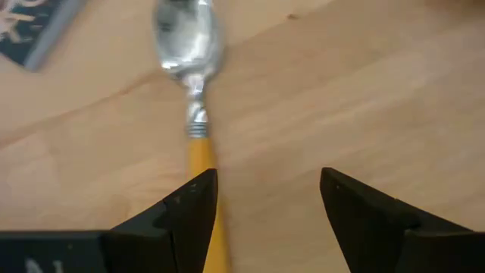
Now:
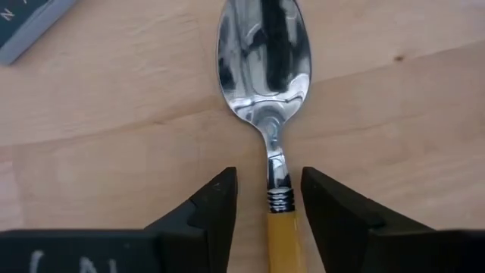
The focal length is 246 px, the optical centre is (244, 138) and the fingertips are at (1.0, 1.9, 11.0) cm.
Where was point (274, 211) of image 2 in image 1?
[193, 138]
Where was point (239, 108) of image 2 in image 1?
[169, 68]
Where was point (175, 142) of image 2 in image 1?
[137, 105]
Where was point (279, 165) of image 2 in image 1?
[197, 107]
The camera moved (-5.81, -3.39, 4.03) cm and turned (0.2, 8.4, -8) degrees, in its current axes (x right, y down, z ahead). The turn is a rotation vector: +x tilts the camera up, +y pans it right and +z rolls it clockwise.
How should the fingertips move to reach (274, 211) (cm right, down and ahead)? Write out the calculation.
In image 1: (193, 138)
Lens distortion: small
With the camera's turn undone = (193, 138) rotated by (-0.2, -8.4, 8) degrees = (155, 129)
Disparity in x = 155 − 274 = -119 px
Pixels from centre = 155 − 244 = -89 px
Depth = (focal length × move right − pixels from centre × move ahead) ÷ disparity = (246 × (-5.81) − (-89) × 4.03) ÷ (-119) = (-1429.26 − (-358.67)) ÷ (-119) = -1070.59 ÷ (-119) = 9.0 cm
Right of the camera = (x − centre x) × depth ÷ focal length = (274 − 244) × 9.0 ÷ 246 = 1.1 cm
Down from the camera = (y − centre y) × depth ÷ focal length = (211 − 138) × 9.0 ÷ 246 = 2.7 cm
Offset = (right, down, depth) − fingertips = (1.1, 2.7, 9.0) − (1.0, 1.9, 11.0) = (0.1, 0.8, -2.0) cm
Between the fingers? yes
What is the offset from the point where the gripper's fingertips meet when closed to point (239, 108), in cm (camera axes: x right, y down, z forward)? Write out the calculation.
In image 1: (169, 68)
Lens distortion: small
With the camera's turn undone = (169, 68) rotated by (-0.2, -8.4, 8) degrees = (139, 52)
Disparity in x = 139 − 239 = -100 px
Pixels from centre = 139 − 244 = -105 px
Depth = (focal length × move right − pixels from centre × move ahead) ÷ disparity = (246 × (-5.81) − (-105) × 4.03) ÷ (-100) = (-1429.26 − (-423.15)) ÷ (-100) = -1006.11 ÷ (-100) = 10.1 cm
Right of the camera = (x − centre x) × depth ÷ focal length = (239 − 244) × 10.1 ÷ 246 = -0.2 cm
Down from the camera = (y − centre y) × depth ÷ focal length = (108 − 138) × 10.1 ÷ 246 = -1.2 cm
Offset = (right, down, depth) − fingertips = (-0.2, -1.2, 10.1) − (1.0, 1.9, 11.0) = (-1.2, -3.1, -0.9) cm
Between the fingers? no
